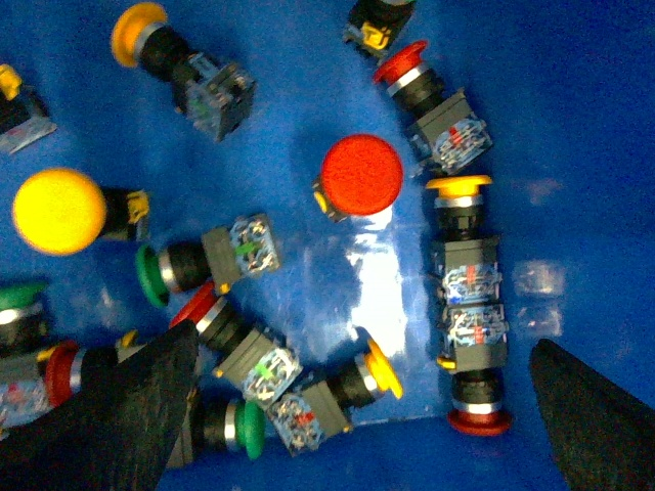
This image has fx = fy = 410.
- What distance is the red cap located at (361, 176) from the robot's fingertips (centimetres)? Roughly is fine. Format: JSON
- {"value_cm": 10}
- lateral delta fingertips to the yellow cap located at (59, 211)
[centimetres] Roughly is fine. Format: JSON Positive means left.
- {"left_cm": 13}
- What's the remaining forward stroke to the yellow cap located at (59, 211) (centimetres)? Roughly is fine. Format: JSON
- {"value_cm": 9}
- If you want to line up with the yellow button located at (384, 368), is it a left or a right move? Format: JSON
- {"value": "right"}
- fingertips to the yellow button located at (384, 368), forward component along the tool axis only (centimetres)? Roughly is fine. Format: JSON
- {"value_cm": 9}
